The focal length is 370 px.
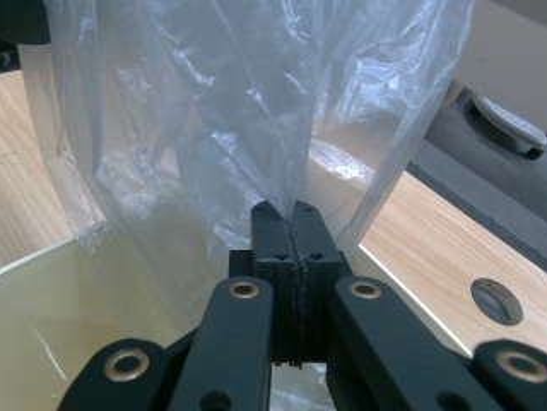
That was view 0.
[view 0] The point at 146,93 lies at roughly 9.6 cm from the camera.
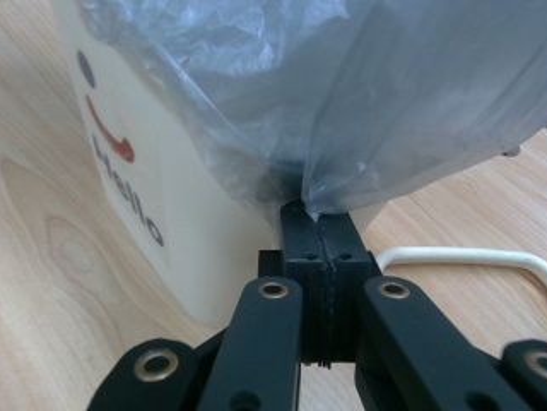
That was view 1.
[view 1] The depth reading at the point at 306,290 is 8.0 cm.
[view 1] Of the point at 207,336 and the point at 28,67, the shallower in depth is the point at 207,336.
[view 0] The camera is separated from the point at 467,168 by 158.7 cm.
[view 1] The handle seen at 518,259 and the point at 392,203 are 9.9 cm apart.
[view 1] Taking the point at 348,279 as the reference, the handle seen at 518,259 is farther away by 19.1 cm.
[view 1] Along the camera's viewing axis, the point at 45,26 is 32.9 cm out.
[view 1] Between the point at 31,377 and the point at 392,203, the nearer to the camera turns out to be the point at 31,377.
